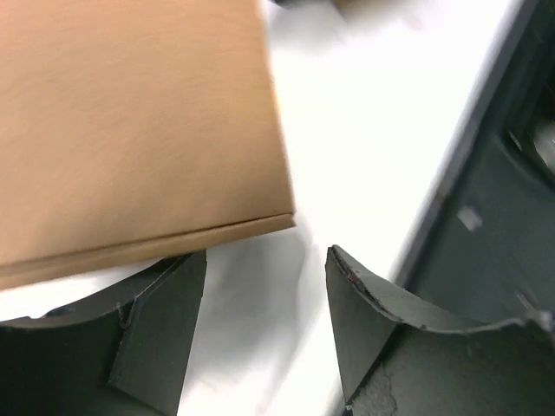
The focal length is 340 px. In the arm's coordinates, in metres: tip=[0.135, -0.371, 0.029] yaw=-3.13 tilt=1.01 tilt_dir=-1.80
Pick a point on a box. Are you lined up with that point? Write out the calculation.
Box: pixel (141, 153)
Spot straight below the gripper: (254, 250)
Gap right in the image: about -0.051 m
Gap up in the image: about 0.030 m
Image right, in the arm's axes = (cos(yaw), sin(yaw)) = (cos(-3.13), sin(-3.13)) = (-1.000, -0.012)
Image up, in the arm's axes = (-sin(yaw), cos(yaw)) = (0.012, -1.000)
Move = gap right * image right + gap up * image up = -0.051 * (-1.000, -0.012) + 0.030 * (0.012, -1.000) = (0.051, -0.029) m
New position = tip + move = (0.135, -0.371) + (0.051, -0.029) = (0.186, -0.400) m
Distance to move = sqrt(0.051^2 + (-0.029)^2) = 0.059 m
Lined up (within 0.02 m)? 0.059 >= 0.02, so no
